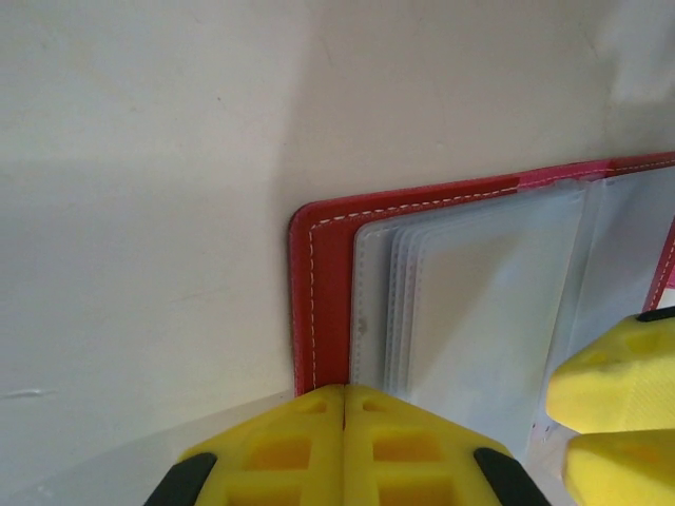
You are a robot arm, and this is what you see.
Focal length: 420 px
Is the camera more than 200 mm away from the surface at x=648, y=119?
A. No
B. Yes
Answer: A.
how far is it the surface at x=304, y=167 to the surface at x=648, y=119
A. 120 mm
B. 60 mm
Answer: A.
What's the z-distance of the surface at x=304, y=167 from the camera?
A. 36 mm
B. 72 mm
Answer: B.
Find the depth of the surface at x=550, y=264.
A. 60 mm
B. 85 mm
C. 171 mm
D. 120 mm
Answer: D.
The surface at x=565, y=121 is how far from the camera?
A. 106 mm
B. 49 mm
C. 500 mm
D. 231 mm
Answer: A.
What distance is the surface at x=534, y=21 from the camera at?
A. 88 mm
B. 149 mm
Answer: A.
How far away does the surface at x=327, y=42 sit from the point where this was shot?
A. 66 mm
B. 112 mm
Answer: A.
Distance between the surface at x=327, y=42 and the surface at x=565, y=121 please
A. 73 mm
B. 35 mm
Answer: A.
